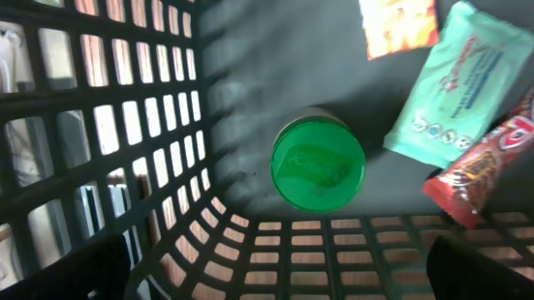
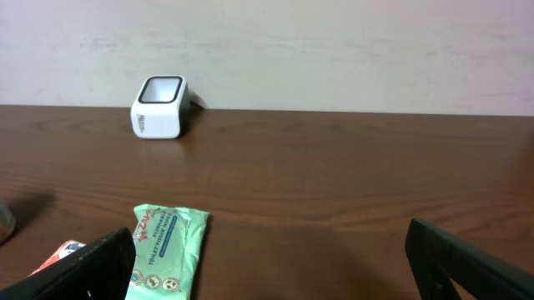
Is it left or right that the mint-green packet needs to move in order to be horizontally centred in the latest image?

right

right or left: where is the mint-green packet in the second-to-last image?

right

